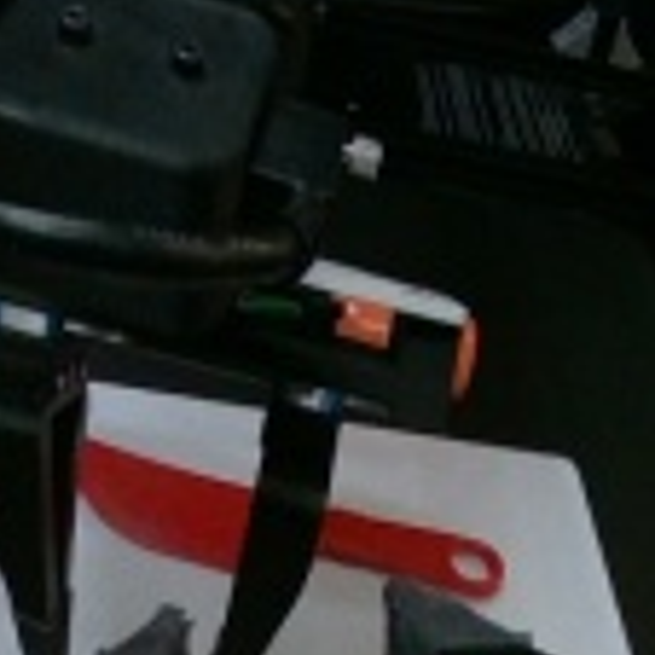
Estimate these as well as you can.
Note to self: check how much farther point (518, 408) is from the camera than point (84, 101).
Answer:
14 inches
Note to self: check how much farther point (530, 124) is from the camera than point (147, 118).
Answer:
24 inches
Note to self: check how much farther point (420, 142) is from the camera than point (431, 472).
Answer:
8 inches
How far into the scene is point (72, 159), counting from the camera?
Answer:
6 inches
